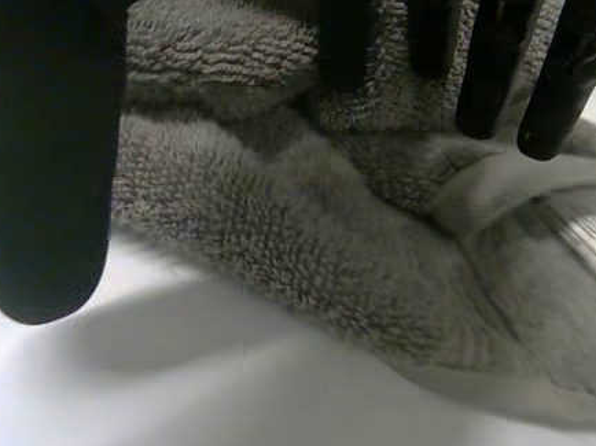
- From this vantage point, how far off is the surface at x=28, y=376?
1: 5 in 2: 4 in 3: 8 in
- 3
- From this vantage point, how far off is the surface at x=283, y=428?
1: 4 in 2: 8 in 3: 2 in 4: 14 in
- 2
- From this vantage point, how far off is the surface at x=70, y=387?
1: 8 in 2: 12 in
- 1
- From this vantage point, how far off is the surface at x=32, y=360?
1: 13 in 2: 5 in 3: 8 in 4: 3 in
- 3
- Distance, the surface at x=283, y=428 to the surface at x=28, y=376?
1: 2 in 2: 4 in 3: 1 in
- 2
